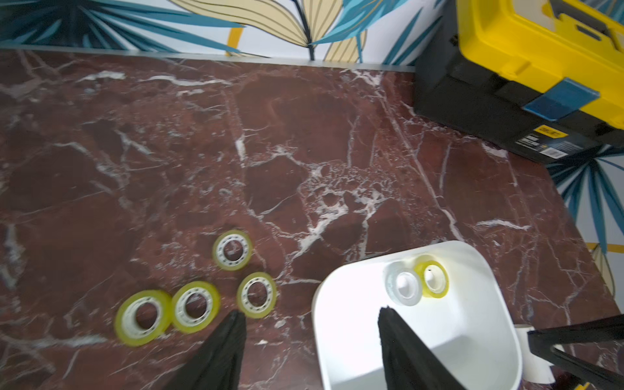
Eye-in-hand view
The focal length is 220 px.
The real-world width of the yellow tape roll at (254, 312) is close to 5cm.
